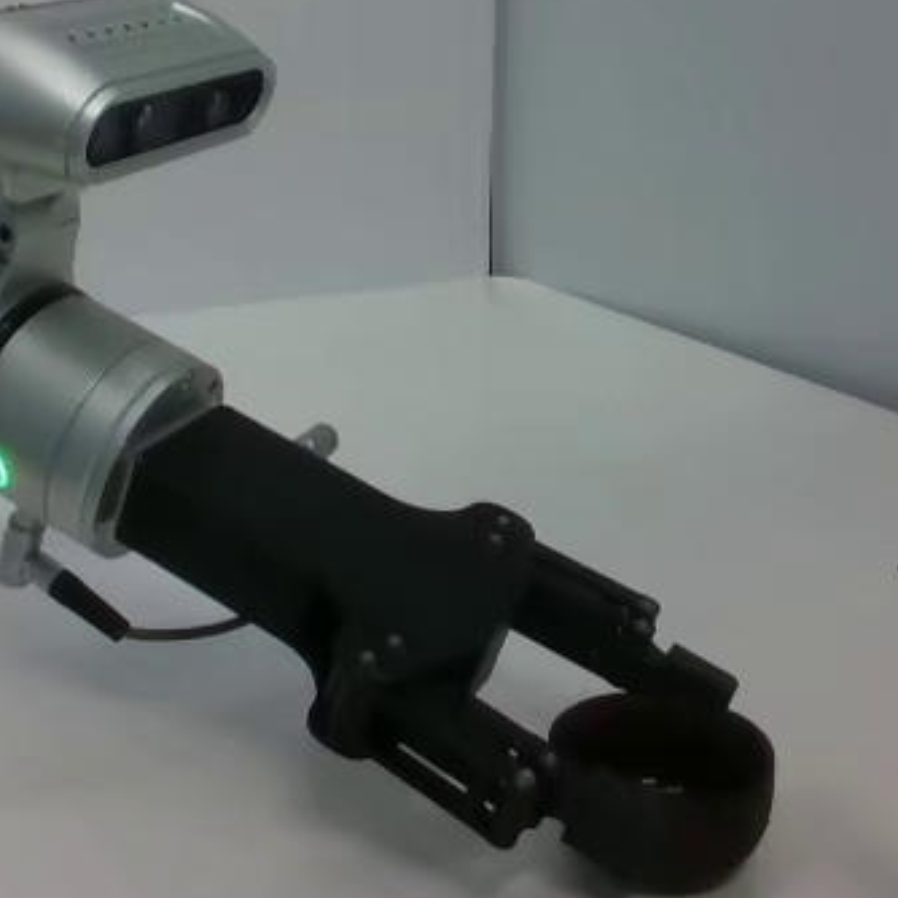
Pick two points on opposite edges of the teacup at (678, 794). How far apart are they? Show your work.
Real size ~ 4.9 cm
Edge pixels: (557, 794), (772, 794)
Size in pixels = 772 - 557 = 215 px
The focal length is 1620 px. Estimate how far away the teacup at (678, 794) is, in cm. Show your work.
Depth = focal length * real size / size in pixels = 1620 * 4.9 / 215 = 36.9 cm
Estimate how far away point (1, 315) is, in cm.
41.7
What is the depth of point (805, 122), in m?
0.761
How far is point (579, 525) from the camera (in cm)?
58.9
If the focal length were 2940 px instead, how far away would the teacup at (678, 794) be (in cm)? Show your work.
Depth = focal length * real size / size in pixels = 2940 * 4.9 / 215 = 67.0 cm
